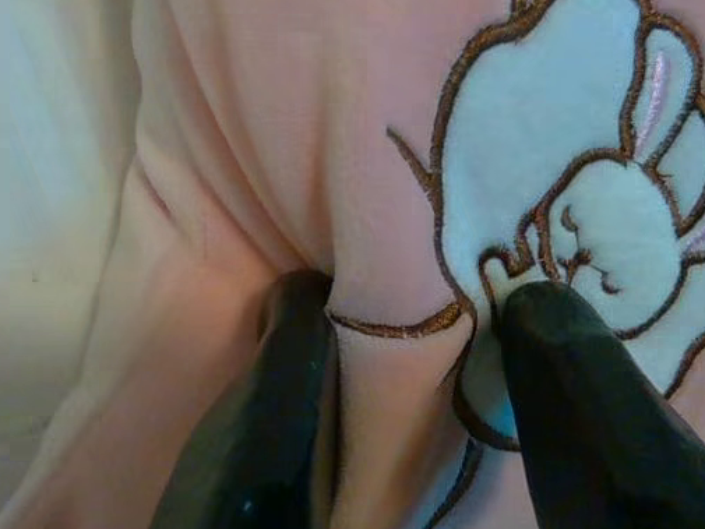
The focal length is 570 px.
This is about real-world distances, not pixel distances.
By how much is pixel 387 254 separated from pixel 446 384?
2.2 cm

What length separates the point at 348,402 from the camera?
85 millimetres

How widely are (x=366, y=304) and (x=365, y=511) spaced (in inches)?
1.28

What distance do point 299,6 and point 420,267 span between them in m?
0.039

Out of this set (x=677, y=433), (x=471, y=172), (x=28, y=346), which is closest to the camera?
(x=677, y=433)

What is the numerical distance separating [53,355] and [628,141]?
0.357 feet

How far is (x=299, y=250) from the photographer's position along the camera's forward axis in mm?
92

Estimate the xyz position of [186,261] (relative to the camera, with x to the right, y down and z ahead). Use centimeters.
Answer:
(-2.8, 0.0, 9.9)

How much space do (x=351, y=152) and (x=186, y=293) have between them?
0.129 ft

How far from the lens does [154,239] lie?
102 millimetres

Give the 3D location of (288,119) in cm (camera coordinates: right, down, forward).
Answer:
(-0.9, -1.9, 7.7)

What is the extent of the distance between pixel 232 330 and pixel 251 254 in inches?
0.51

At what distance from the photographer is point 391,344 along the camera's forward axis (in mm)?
84

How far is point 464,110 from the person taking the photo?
79 mm

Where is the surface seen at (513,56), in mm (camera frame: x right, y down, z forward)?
(22, -29, 79)

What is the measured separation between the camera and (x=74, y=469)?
8.9 cm

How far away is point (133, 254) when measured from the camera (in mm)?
104

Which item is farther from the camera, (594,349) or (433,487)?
(433,487)

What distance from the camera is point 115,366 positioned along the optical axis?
0.095 meters

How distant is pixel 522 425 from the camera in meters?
0.079

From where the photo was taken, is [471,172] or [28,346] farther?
[28,346]

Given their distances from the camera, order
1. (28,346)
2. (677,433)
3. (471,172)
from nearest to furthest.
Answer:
(677,433), (471,172), (28,346)

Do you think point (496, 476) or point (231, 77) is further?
point (496, 476)
